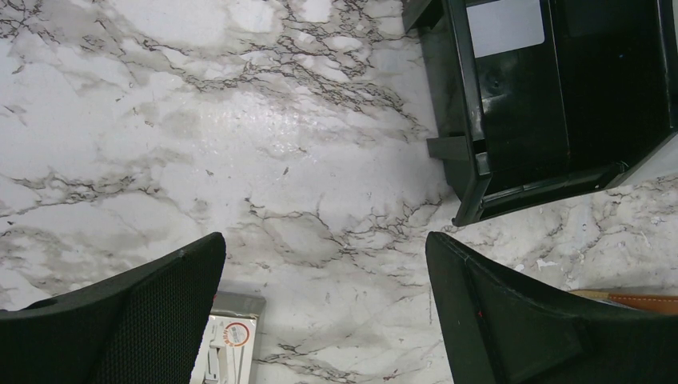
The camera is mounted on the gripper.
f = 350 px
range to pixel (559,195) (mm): 227
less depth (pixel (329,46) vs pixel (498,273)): pixel (498,273)
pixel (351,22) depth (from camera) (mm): 245
